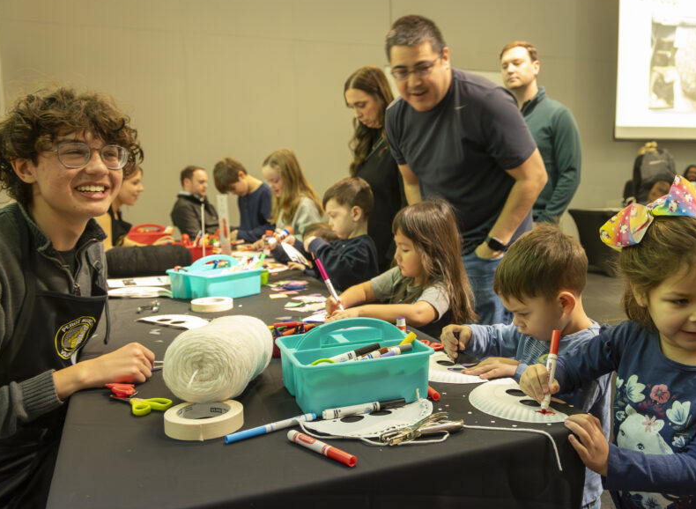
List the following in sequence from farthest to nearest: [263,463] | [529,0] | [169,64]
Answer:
[529,0]
[169,64]
[263,463]

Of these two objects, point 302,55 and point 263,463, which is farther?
point 302,55

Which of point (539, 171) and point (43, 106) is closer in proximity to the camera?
point (43, 106)

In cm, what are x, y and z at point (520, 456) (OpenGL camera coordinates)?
(25, -29, -81)

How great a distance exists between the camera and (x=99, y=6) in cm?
490

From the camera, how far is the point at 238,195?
14.1 feet

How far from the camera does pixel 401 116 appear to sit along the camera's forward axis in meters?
2.21

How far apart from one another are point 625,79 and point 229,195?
4720 millimetres

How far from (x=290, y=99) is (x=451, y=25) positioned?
196 centimetres

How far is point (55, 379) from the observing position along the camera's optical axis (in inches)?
39.6

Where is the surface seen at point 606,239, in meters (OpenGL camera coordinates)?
(0.49, 0.03, -1.07)

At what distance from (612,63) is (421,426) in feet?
23.1

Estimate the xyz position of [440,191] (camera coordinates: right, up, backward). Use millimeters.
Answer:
(351, 239, -2145)

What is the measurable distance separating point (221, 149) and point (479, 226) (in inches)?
148

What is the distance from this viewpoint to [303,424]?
2.77 feet

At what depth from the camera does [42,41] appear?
4.79 metres

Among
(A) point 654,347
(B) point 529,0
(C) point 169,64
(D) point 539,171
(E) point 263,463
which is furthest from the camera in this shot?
(B) point 529,0

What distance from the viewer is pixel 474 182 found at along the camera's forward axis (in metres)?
2.07

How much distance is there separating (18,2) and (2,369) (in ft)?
15.5

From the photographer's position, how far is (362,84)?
243cm

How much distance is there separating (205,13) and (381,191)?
3.58 metres

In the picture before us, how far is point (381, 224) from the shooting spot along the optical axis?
255 cm

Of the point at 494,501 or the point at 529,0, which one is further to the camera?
the point at 529,0
